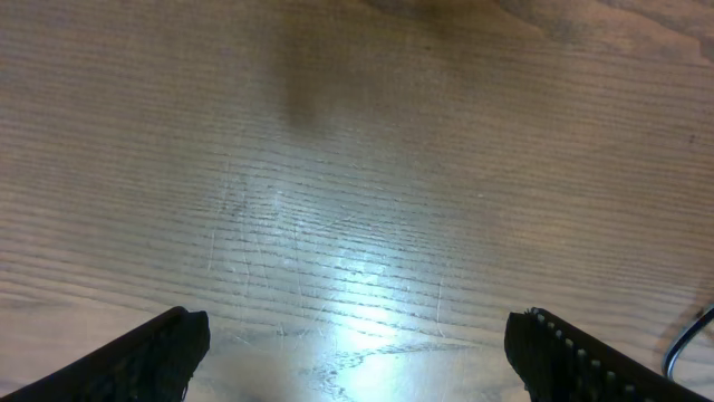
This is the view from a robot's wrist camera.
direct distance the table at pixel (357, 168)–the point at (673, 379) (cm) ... 25.7
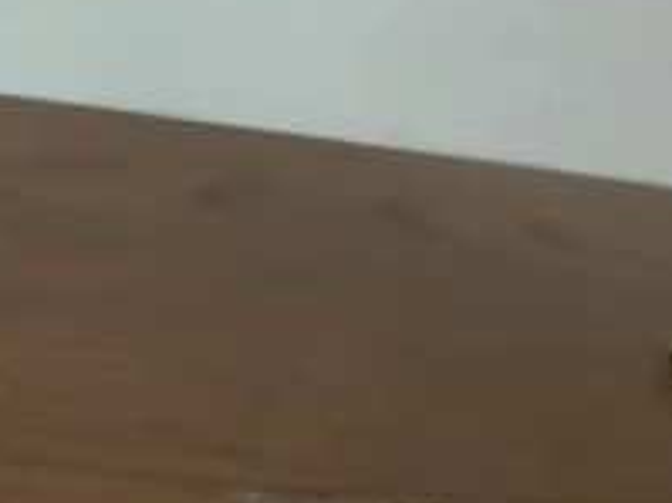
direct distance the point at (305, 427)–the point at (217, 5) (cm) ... 27.4
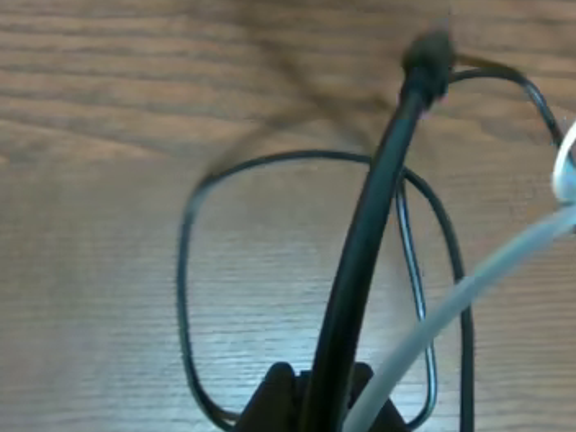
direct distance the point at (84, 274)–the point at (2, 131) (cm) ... 8.1
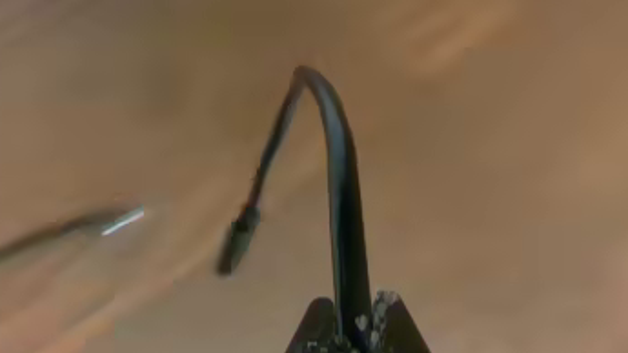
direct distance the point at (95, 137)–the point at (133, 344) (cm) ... 13.7
